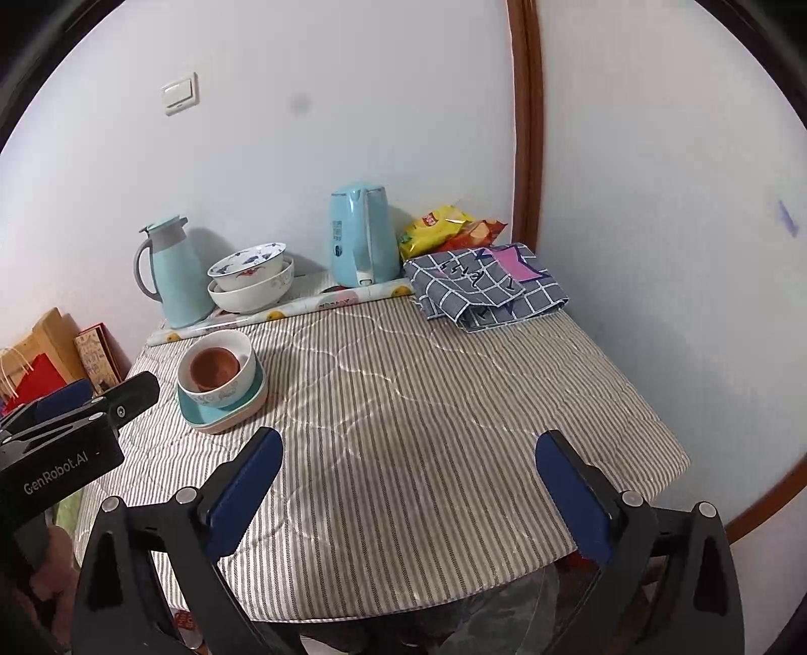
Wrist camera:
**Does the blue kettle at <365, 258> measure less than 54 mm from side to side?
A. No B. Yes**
A.

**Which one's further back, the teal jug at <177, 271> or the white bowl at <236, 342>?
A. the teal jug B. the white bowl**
A.

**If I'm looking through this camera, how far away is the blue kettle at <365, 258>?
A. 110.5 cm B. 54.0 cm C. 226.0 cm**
B.

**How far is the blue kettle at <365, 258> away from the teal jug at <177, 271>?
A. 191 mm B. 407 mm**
B.

